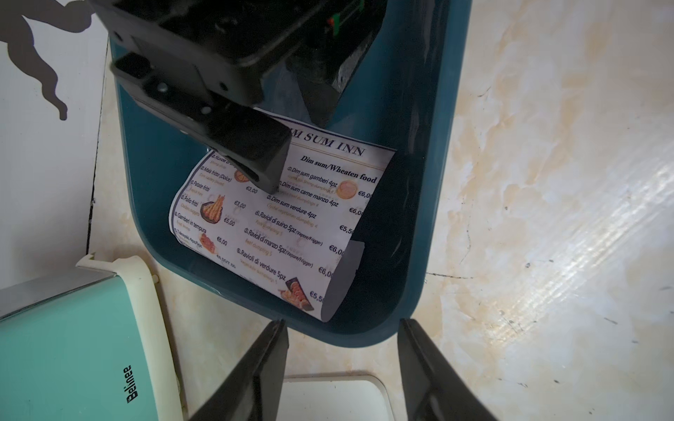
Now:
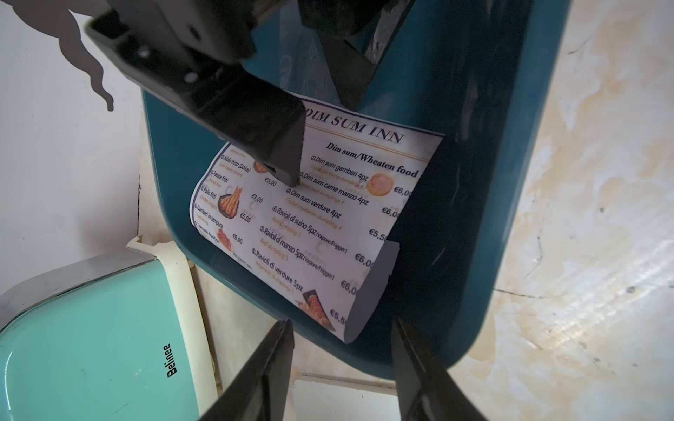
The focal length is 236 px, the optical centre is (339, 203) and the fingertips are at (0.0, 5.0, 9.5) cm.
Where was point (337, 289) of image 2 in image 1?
[315, 274]
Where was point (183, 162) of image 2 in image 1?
[159, 173]
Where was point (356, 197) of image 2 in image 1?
[328, 200]
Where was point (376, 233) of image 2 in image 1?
[345, 228]
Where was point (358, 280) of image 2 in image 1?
[332, 265]
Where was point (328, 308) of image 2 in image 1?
[308, 291]
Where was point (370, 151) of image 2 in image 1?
[338, 162]
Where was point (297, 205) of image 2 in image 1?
[278, 209]
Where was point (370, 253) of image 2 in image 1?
[341, 244]
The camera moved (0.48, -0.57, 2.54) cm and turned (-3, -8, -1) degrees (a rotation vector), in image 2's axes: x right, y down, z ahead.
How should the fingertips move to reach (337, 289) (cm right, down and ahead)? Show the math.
In image 1: (315, 274)
Lens distortion: small
Corrected for the turn = (315, 274) rotated by (3, 8, 1) degrees = (347, 260)
Disparity in y = 260 - 289 = -29 px
Pixels from centre = 260 - 203 = 57 px
Depth = (focal length * move down - pixels from centre * move ahead) / disparity = (236 * (-0.57) - 57 * 2.54) / (-29) = (-134.52 - 144.78) / (-29) = -279.3 / (-29) = 9.6 cm
Right of the camera ≈ -0.1 cm
Down from the camera ≈ 3.3 cm
Offset = (right, down, depth) - fingertips = (-0.1, 3.3, 9.6) - (0.0, 5.0, 9.5) = (-0.1, -1.7, 0.1) cm
Between the fingers? maybe
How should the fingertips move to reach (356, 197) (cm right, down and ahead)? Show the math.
In image 1: (328, 200)
Lens distortion: small
Corrected for the turn = (328, 200) rotated by (3, 8, 1) degrees = (361, 188)
Disparity in y = 188 - 197 = -9 px, too small to triangulate
Depth ≈ 11.9 cm
Right of the camera = (x - centre x) * depth / focal length = (356 - 339) * 11.9 / 236 = 0.9 cm
Down from the camera = (y - centre y) * depth / focal length = (197 - 203) * 11.9 / 236 = -0.3 cm
Offset = (right, down, depth) - fingertips = (0.9, -0.3, 11.9) - (0.0, 5.0, 9.5) = (0.9, -5.3, 2.4) cm
Between the fingers? no
